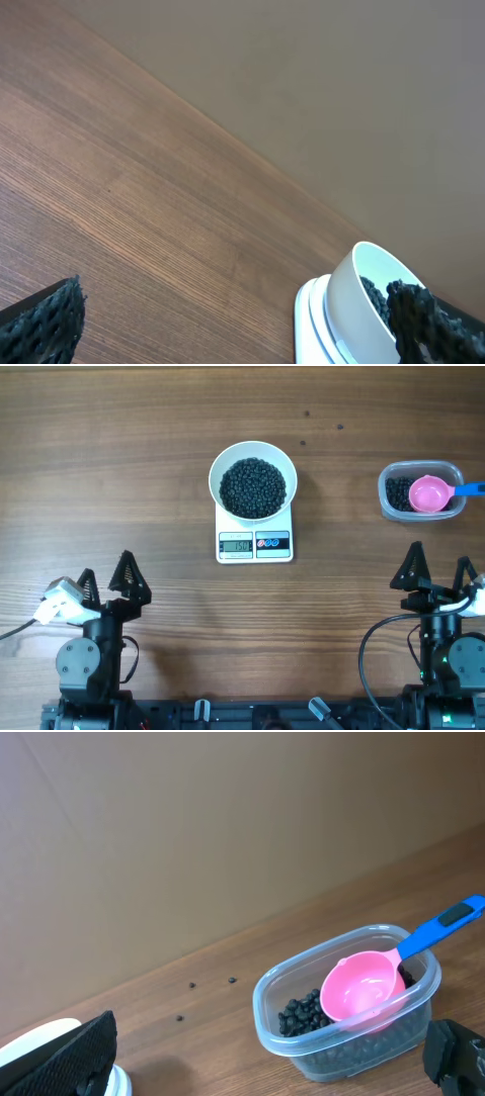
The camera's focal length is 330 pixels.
### If the gripper were to line up with the tub at (289, 1025), would it shift left or right? Tell me briefly.
Going by the photo, right.

### need to line the fingers up with the scoop at (363, 988), which way, left or right? Tell me briefly.
Going by the photo, right.

### Camera distance of the scoop at (363, 988)? Tell me briefly.
29.7 centimetres, roughly.

### Is the tub at (289, 1025) beyond where the jaws end up after a 7.5 centimetres advance along their pointing direction? (yes/no)
yes

